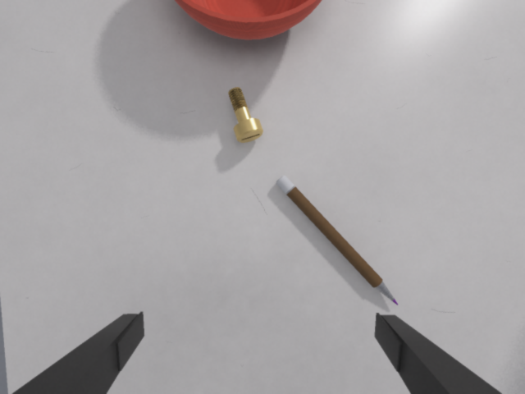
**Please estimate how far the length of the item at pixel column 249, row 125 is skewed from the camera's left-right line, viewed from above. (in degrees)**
71

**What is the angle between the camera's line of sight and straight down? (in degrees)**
8

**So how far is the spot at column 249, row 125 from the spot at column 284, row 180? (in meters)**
0.042

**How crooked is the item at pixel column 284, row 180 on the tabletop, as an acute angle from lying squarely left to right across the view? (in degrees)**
47

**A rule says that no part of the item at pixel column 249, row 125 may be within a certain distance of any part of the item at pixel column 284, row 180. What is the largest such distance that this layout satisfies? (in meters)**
0.031

